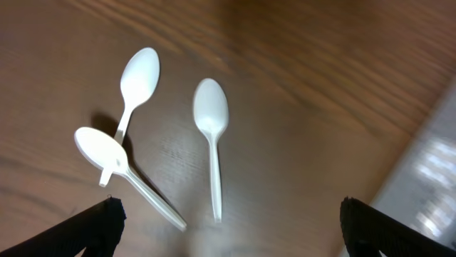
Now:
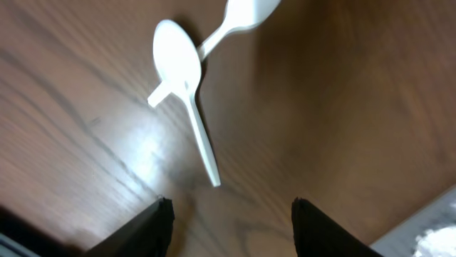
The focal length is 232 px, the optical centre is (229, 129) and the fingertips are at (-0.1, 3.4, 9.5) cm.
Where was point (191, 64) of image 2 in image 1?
[113, 148]
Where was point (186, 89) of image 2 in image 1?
[119, 166]
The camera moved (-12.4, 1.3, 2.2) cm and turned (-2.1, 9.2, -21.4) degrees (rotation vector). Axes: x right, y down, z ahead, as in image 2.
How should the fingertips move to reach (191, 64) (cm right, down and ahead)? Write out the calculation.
Same point in image 1: (113, 148)
Lens distortion: small
Corrected for the turn = (113, 148) rotated by (2.1, -9.2, 21.4) degrees = (65, 86)
Shift in x = 65 - 191 = -126 px
Pixels from centre = 65 - 229 = -164 px
Depth = (focal length * move right - pixels from centre * move ahead) / shift = (232 * (-12.4) - (-164) * 2.2) / (-126) = (-2876.8 - (-360.8)) / (-126) = -2516 / (-126) = 20.0 cm
Right of the camera = (x - centre x) * depth / focal length = (191 - 229) * 20.0 / 232 = -3.3 cm
Down from the camera = (y - centre y) * depth / focal length = (64 - 129) * 20.0 / 232 = -5.6 cm
From the fingertips = (right, down, depth) - fingertips = (-3.3, -5.6, 20.0) - (-0.1, 3.4, 9.5) = (-3.2, -9.0, 10.5) cm
Between the fingers? no
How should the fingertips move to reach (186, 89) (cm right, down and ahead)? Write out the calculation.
Same point in image 1: (119, 166)
Lens distortion: small
Corrected for the turn = (119, 166) rotated by (2.1, -9.2, 21.4) degrees = (65, 107)
Shift in x = 65 - 186 = -121 px
Pixels from centre = 65 - 229 = -164 px
Depth = (focal length * move right - pixels from centre * move ahead) / shift = (232 * (-12.4) - (-164) * 2.2) / (-121) = (-2876.8 - (-360.8)) / (-121) = -2516 / (-121) = 20.8 cm
Right of the camera = (x - centre x) * depth / focal length = (186 - 229) * 20.8 / 232 = -3.9 cm
Down from the camera = (y - centre y) * depth / focal length = (89 - 129) * 20.8 / 232 = -3.6 cm
From the fingertips = (right, down, depth) - fingertips = (-3.9, -3.6, 20.8) - (-0.1, 3.4, 9.5) = (-3.8, -7.0, 11.3) cm
Between the fingers? no
